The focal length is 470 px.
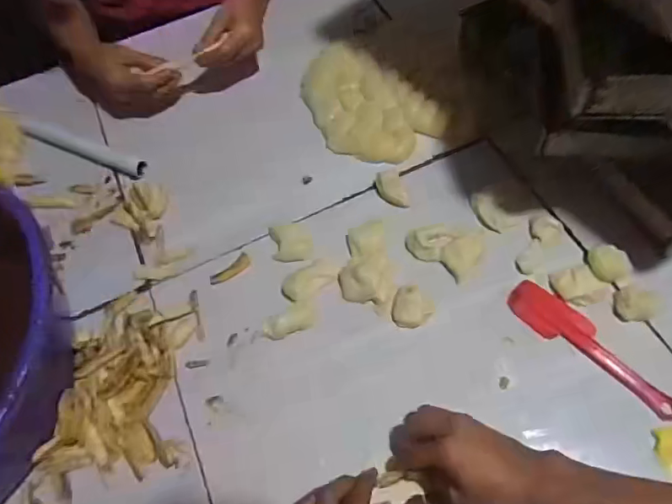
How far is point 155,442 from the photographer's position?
0.51 meters

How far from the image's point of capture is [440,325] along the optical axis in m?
0.53

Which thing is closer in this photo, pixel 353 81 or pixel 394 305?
pixel 394 305

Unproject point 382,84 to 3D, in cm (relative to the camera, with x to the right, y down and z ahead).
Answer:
(7.0, -24.9, 69.4)

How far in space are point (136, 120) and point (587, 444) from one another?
75.3 cm

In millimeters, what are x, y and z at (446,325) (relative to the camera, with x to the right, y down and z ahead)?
(127, 85, 532)

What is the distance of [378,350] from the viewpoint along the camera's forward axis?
52.6cm

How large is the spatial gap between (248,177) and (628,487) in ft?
1.83

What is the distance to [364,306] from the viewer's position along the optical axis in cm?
55.2

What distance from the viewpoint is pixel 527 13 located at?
0.57m

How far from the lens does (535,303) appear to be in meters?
0.53

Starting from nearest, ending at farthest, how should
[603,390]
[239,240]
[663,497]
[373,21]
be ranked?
[663,497], [603,390], [239,240], [373,21]

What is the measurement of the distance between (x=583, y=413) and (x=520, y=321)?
0.370ft

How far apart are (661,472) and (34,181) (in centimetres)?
84.3

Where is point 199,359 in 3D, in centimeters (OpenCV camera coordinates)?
(-15.6, 12.3, 55.3)

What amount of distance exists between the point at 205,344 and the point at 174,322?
4.4 cm

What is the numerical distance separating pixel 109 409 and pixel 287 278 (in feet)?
0.77

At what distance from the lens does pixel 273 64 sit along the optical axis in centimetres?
77.0

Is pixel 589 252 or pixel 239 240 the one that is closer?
pixel 589 252

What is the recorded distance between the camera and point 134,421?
0.52 meters

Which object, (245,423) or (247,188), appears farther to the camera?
(247,188)

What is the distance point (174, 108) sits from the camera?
2.457 ft

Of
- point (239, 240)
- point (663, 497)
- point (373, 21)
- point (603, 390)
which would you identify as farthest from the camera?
point (373, 21)
